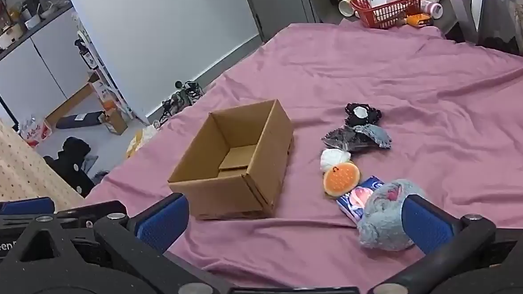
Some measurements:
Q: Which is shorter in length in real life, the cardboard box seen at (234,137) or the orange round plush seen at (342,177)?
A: the orange round plush
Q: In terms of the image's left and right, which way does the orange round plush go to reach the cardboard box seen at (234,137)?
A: left
